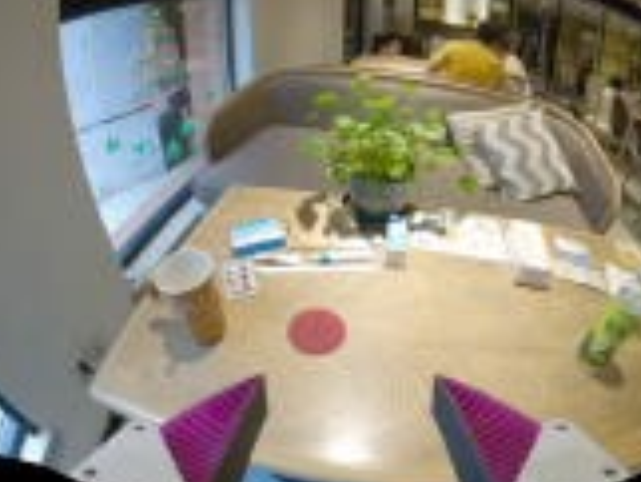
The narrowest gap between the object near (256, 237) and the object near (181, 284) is 13.8 cm.
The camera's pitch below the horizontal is 38 deg.
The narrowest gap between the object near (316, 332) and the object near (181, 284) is 9.2 cm.
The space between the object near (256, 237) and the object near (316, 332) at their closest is 16.7 cm.
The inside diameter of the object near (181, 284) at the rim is 8.3 cm.
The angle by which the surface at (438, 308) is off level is 0 deg.
